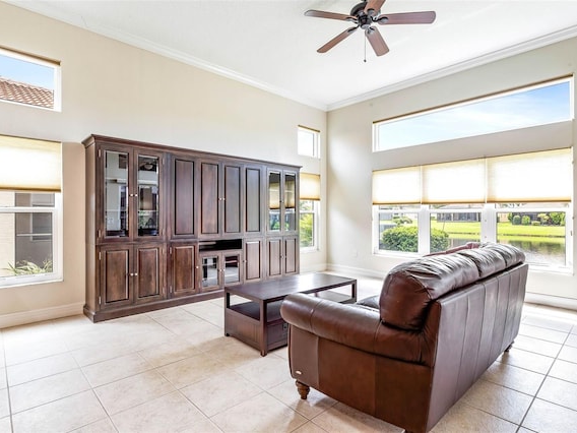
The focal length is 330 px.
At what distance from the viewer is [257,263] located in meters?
5.21

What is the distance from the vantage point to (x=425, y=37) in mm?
4190

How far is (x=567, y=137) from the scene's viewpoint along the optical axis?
161 inches

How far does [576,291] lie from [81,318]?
602cm

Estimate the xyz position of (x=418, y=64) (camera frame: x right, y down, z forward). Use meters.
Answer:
(1.99, -2.33, 4.97)

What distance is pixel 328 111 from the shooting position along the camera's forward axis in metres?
6.99

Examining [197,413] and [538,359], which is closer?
[197,413]

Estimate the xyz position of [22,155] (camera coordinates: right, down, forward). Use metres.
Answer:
(-2.91, -0.67, 3.59)

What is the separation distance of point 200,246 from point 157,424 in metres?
2.98

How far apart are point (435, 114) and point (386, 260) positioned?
2.65m

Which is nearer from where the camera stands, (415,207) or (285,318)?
(285,318)

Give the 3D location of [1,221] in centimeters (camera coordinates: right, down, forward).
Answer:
(-311, 5, 355)

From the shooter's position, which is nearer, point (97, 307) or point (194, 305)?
point (97, 307)

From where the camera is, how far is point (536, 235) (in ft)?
14.5

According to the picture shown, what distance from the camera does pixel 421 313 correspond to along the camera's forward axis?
5.10ft

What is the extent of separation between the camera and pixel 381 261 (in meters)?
6.01

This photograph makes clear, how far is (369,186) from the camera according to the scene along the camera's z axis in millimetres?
6208

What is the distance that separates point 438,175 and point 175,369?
4683mm

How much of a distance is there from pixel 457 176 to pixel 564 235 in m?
1.54

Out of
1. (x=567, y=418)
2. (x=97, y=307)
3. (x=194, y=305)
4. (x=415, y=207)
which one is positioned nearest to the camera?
(x=567, y=418)

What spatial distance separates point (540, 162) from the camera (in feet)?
14.1

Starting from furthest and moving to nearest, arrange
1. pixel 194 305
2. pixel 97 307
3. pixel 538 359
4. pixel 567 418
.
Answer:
1. pixel 194 305
2. pixel 97 307
3. pixel 538 359
4. pixel 567 418

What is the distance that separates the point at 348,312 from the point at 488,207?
13.1 ft
